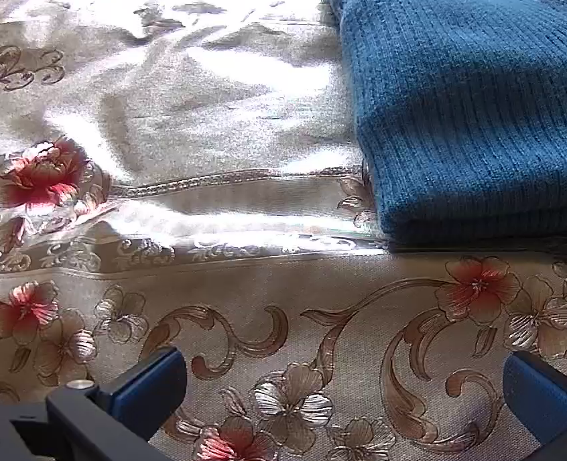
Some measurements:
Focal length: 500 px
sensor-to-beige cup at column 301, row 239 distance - Not in this picture.
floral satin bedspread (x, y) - column 181, row 120
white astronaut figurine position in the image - White astronaut figurine not found.
